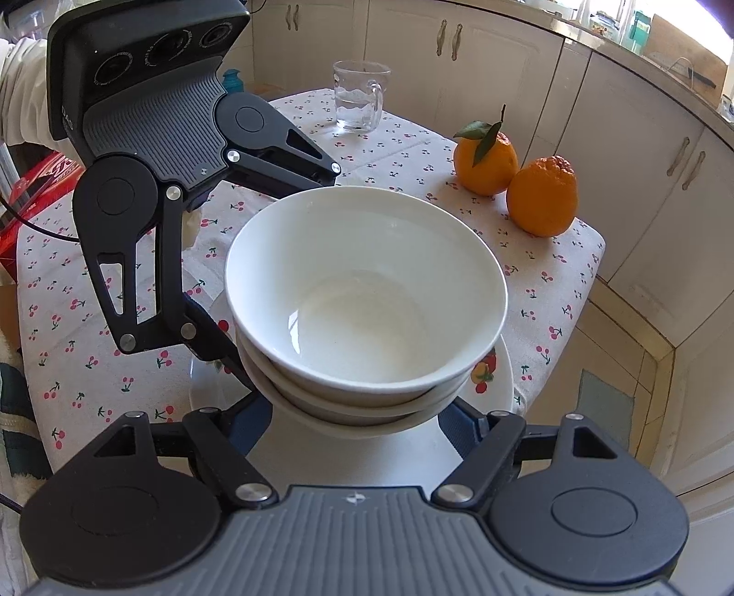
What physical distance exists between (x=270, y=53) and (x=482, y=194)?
5.759ft

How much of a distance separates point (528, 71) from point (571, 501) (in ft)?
3.75

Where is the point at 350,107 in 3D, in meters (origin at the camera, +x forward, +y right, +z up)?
(0.410, -0.006, 0.287)

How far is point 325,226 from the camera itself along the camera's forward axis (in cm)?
14.8

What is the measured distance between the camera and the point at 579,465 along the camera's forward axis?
0.187ft

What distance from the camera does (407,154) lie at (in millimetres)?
411

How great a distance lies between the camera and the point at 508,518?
0.154 ft

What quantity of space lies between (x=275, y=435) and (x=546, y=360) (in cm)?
21.3

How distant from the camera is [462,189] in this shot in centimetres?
37.6

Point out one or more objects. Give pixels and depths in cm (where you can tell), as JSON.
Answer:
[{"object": "oranges", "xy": [513, 169], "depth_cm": 33.1}, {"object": "bowls", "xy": [367, 294], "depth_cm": 15.4}, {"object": "plate", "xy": [500, 381], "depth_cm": 18.9}, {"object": "glass mug", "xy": [358, 96]}]

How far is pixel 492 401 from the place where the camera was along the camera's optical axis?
0.609 feet

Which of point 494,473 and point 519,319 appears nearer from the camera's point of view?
point 494,473

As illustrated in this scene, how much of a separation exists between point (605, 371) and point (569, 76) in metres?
0.91

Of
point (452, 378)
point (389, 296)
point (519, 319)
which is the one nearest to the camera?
point (452, 378)

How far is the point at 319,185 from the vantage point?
0.19 meters

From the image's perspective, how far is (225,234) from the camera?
0.972 feet

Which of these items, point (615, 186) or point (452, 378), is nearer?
point (452, 378)

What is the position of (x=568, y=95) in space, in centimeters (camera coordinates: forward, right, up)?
(69.8, 62.4, 64.3)
